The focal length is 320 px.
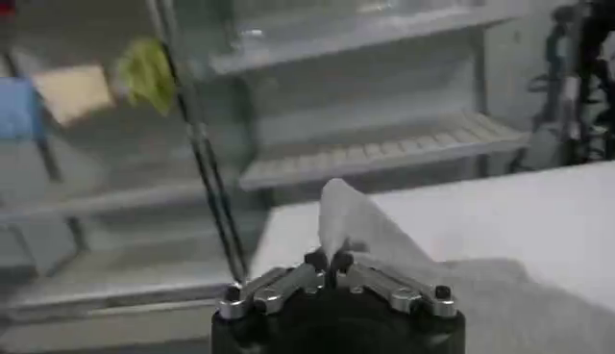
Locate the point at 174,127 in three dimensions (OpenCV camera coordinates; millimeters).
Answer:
(-574, -230, 1354)

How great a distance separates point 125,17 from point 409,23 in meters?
1.055

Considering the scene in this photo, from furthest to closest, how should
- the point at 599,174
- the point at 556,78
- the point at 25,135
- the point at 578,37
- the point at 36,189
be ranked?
the point at 36,189
the point at 556,78
the point at 25,135
the point at 578,37
the point at 599,174

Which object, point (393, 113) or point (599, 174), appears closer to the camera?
point (599, 174)

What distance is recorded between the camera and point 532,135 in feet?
3.017

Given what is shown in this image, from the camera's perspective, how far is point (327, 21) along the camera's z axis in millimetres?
1206

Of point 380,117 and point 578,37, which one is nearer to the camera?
point 578,37

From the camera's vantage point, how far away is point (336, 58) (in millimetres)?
1232

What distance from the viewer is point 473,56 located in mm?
1191

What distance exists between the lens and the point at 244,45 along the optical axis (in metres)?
1.245

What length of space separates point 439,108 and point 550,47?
41.2cm

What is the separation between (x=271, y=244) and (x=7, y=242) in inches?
71.35

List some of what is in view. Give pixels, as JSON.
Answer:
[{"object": "grey shirt", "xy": [360, 226]}]

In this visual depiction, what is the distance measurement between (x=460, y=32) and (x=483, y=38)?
0.085m

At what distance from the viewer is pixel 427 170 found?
1341 mm

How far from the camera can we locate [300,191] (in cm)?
140.8

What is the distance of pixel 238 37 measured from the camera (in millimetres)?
1233

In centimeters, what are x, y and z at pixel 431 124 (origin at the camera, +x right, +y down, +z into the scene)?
(47.5, -21.7, 121.7)
